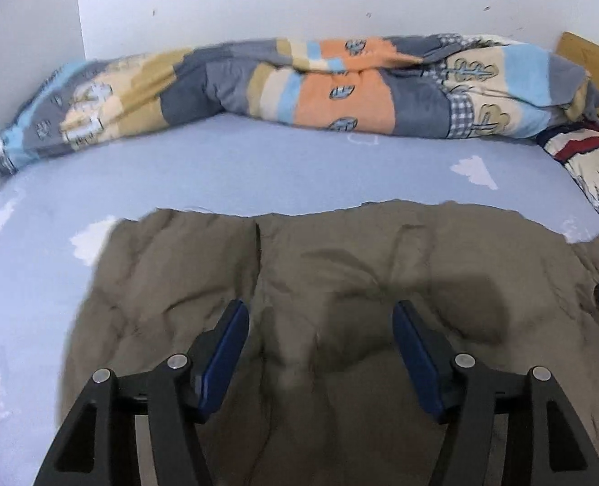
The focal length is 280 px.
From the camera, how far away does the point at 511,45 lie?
0.389 metres

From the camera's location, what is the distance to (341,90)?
43.5 centimetres

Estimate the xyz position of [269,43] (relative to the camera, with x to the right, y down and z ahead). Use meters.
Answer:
(-0.077, -0.445, 0.509)

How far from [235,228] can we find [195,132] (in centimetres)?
40.9

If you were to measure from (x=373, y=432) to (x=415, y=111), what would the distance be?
48.9 cm

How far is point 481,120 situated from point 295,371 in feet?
1.856

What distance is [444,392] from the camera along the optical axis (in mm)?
61

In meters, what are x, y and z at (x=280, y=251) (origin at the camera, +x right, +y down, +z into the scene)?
(-0.010, 0.005, 0.147)

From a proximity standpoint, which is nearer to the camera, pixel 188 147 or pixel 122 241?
pixel 122 241

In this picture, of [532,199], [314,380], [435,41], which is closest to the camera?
[314,380]

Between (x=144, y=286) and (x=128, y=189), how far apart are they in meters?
0.306

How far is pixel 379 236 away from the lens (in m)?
0.147

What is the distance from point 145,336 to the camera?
4.72 inches

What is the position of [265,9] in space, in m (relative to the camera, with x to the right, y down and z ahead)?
(-0.124, -0.731, 0.650)

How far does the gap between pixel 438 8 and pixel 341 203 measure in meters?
0.868

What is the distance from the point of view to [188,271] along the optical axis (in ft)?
0.440

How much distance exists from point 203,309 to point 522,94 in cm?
67.5

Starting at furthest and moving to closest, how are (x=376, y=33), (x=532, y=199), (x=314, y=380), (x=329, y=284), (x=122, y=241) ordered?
(x=376, y=33) → (x=532, y=199) → (x=122, y=241) → (x=329, y=284) → (x=314, y=380)

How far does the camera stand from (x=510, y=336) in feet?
0.342

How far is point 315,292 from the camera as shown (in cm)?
12.9

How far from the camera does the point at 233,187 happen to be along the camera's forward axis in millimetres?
357
